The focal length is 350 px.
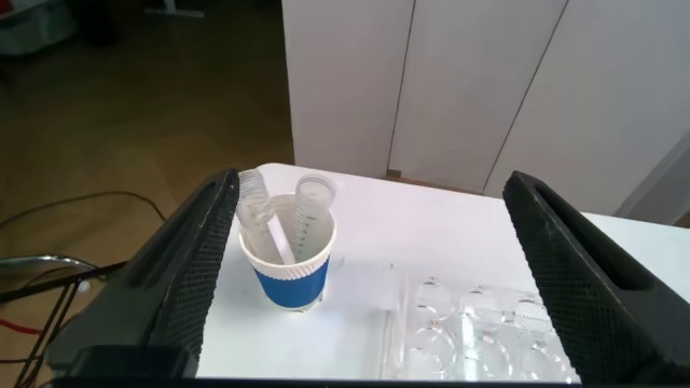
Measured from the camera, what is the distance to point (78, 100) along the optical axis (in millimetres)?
2006

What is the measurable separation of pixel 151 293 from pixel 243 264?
0.975ft

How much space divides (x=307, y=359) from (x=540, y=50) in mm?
1092

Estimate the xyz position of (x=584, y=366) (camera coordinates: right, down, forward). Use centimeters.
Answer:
(5.6, 4.0, 7.9)

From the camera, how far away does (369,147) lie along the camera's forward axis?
52.88 inches

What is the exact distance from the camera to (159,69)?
226.4 cm

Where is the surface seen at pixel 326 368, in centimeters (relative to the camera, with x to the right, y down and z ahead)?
(-1.1, 14.6, 28.8)

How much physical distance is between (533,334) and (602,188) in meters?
1.04

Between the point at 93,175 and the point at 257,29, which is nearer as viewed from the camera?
the point at 93,175

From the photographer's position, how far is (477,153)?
1.31 meters

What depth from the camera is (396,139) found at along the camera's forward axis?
1.38 meters

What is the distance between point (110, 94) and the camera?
6.746 ft

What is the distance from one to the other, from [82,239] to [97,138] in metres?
0.68

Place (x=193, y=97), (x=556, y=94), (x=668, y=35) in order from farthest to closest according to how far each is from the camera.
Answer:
1. (x=193, y=97)
2. (x=556, y=94)
3. (x=668, y=35)

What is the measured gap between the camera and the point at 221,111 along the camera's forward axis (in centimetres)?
194.7

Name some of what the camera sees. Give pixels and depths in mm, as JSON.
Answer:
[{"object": "blue-banded cup", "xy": [285, 269], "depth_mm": 255}]

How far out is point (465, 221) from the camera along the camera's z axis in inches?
15.81

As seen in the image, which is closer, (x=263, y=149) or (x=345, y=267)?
(x=345, y=267)
